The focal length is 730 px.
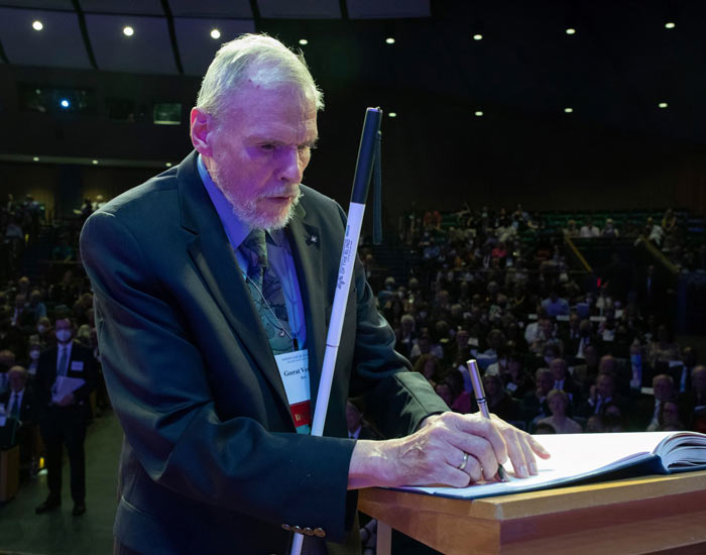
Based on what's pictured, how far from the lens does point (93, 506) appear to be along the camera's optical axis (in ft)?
20.9

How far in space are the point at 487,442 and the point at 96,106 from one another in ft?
67.7

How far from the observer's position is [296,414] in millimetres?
1265

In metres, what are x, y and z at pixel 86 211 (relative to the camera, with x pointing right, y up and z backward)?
(-6.68, 1.66, -18.20)

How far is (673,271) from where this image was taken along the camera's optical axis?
12.1m

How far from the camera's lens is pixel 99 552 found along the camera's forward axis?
17.6 ft

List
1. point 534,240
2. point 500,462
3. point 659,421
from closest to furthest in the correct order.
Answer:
point 500,462 → point 659,421 → point 534,240

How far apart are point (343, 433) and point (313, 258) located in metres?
0.33

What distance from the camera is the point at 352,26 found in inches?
666

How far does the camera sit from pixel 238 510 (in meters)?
1.03

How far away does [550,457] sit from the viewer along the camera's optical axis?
3.51ft

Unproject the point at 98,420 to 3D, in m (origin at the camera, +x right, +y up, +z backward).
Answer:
(-3.10, -1.74, -8.84)

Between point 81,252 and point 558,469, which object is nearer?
point 558,469

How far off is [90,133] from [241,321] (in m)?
20.6

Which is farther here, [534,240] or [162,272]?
[534,240]

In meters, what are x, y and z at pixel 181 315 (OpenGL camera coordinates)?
(-0.27, -0.06, -1.16)

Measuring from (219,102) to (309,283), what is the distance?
35cm

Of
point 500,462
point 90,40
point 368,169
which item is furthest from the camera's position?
point 90,40

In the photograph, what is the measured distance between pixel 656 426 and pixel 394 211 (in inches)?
567

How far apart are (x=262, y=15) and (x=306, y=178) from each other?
4317 millimetres

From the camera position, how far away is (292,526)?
101 centimetres

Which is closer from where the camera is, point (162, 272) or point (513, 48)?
point (162, 272)

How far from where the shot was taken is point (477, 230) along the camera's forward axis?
1582cm
